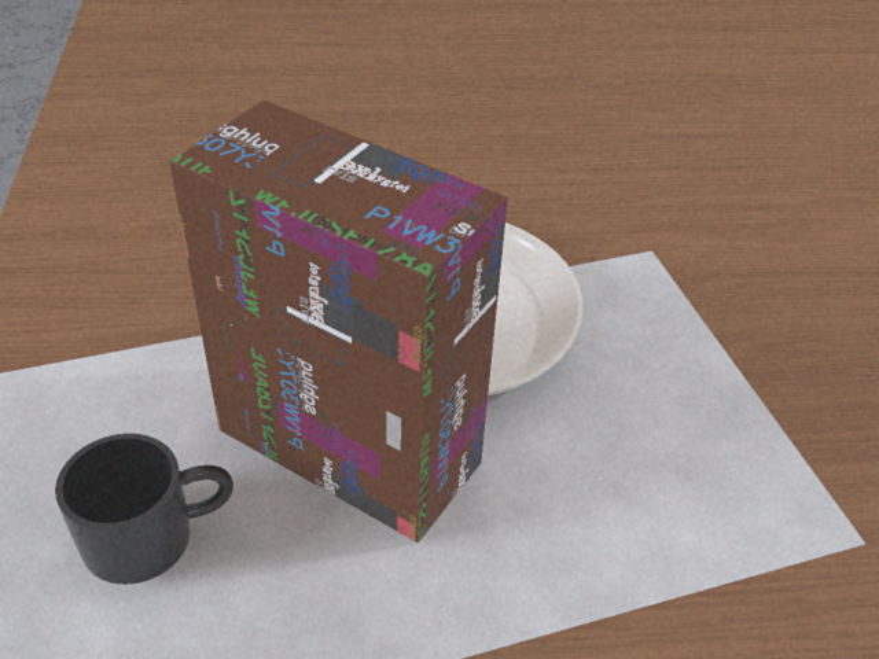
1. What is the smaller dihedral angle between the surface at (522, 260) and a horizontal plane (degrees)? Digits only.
34
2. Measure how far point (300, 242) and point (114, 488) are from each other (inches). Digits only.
9.7
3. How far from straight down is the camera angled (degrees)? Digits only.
46
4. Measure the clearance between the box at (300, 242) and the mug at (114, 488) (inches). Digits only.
1.9
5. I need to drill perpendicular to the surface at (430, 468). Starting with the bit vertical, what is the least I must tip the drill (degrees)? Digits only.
90
